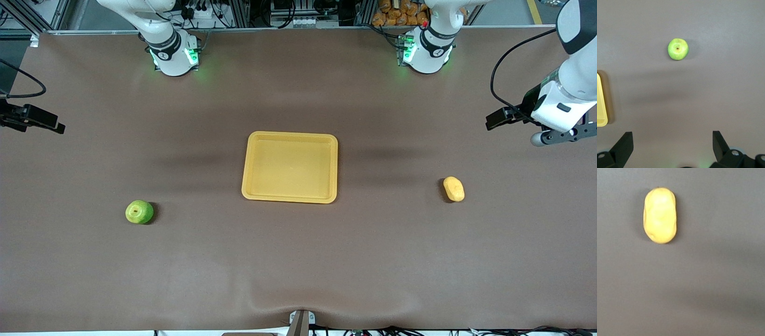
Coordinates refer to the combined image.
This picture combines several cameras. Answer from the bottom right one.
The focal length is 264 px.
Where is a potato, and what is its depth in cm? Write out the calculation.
Location: (661, 215)
Edge pixels: (660, 187), (660, 243)
Span in pixels = 243 − 187 = 56 px
Actual span ≈ 9.0 cm
Depth = focal length × actual span / span in pixels = 264 × 9.0 / 56 = 42.4 cm
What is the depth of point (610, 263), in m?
0.501
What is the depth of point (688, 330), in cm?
53.0
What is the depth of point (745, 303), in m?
0.506
